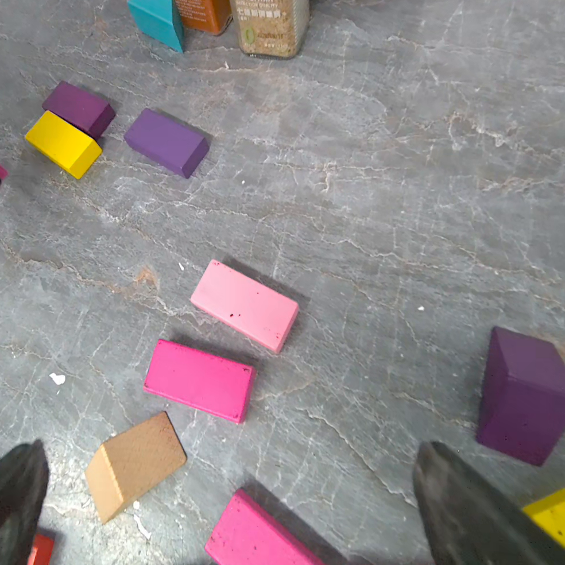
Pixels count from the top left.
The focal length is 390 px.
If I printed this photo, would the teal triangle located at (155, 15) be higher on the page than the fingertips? Yes
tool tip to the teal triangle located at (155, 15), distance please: Roughly 326 mm
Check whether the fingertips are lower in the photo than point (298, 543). No
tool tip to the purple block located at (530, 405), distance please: Roughly 160 mm
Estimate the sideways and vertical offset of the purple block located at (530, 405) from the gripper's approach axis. 137 mm to the right and 53 mm down
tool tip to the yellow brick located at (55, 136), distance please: Roughly 290 mm
